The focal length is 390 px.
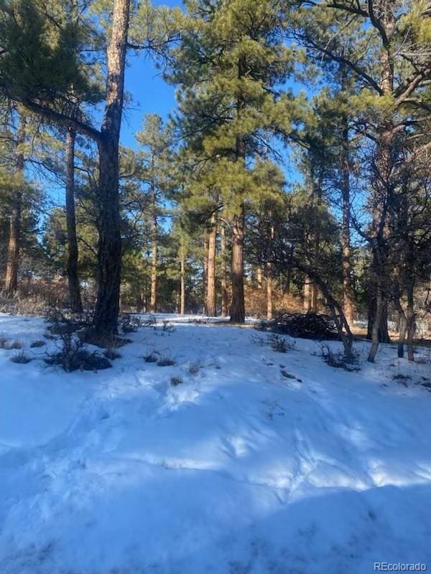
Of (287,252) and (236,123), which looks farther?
(236,123)

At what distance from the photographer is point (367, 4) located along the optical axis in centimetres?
960

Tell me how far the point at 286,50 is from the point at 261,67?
0.92 meters

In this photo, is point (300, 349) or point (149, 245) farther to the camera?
point (149, 245)

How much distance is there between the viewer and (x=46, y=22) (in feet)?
23.8

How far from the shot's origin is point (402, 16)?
9.09m

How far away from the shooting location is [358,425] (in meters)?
4.07

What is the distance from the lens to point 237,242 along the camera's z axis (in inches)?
504

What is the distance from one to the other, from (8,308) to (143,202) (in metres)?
4.18

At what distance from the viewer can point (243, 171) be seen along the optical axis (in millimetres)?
11289

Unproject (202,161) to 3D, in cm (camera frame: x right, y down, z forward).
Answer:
(-43, -412, 1274)

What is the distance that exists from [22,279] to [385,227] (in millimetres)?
19557

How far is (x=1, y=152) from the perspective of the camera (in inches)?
549

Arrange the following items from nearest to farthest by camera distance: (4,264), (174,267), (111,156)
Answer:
(111,156) < (4,264) < (174,267)

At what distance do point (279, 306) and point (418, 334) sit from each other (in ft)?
29.0

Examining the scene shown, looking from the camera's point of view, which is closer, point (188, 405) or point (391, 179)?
point (188, 405)

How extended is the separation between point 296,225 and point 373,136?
508 cm

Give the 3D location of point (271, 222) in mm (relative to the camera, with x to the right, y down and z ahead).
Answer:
(946, -1079, 6551)

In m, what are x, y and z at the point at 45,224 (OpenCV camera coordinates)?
(-7.47, -2.77, 17.17)

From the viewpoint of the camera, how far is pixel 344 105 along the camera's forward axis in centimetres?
1002

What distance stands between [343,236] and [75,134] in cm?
818

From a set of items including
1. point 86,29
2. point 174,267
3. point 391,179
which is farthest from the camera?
point 174,267

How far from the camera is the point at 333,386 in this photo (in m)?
5.02
